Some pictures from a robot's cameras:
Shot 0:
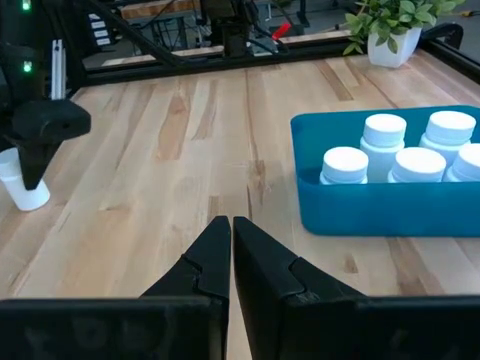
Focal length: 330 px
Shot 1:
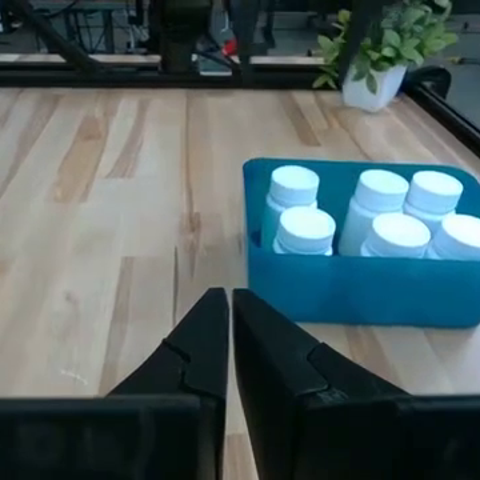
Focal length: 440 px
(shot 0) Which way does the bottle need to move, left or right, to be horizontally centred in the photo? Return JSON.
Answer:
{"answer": "left"}
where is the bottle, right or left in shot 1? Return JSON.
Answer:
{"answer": "right"}
